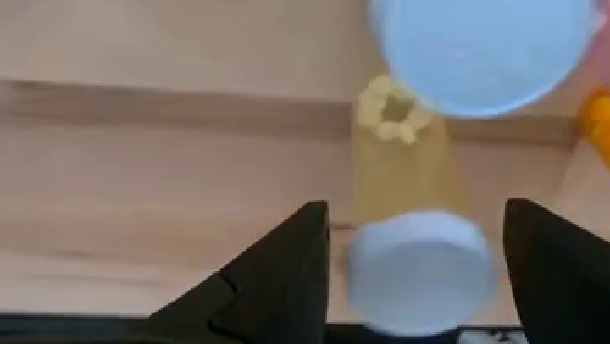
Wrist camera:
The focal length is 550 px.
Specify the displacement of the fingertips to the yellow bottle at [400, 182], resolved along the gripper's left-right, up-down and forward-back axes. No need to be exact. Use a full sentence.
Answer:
Relative to the gripper's fingertips, the yellow bottle at [400, 182] is positioned 1 cm left, 1 cm up and 0 cm back.
